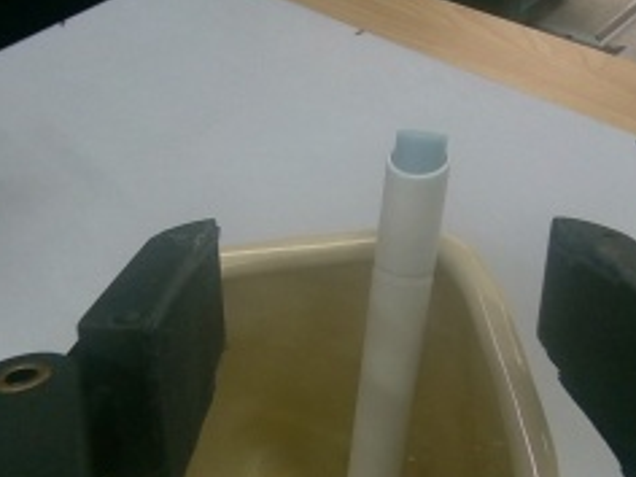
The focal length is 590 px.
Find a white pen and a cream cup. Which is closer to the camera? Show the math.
White pen: at (392, 348), depth ≈ 12.9 cm
Cream cup: at (505, 389), depth ≈ 10.4 cm
Comparison: 10.4 < 12.9
Closer to the camera: cream cup
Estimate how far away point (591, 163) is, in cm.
29.9
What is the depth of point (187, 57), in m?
0.400
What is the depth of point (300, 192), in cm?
30.2
